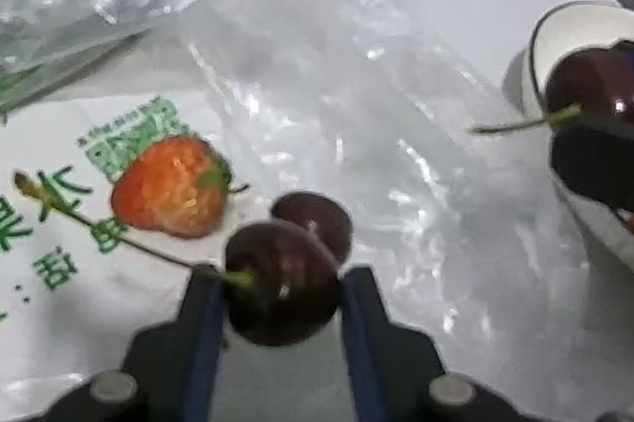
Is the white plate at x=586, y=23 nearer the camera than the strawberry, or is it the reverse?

The strawberry

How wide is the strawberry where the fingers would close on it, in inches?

1.3 in

